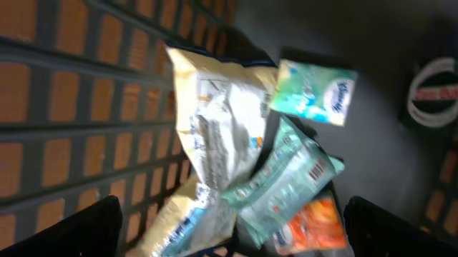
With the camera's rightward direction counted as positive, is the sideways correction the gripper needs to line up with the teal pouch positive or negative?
Positive.
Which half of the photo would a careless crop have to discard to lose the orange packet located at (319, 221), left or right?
Right.
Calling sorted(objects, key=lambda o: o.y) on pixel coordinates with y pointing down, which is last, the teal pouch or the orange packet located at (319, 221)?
The orange packet.
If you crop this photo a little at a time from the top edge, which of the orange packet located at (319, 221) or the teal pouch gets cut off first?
The teal pouch.
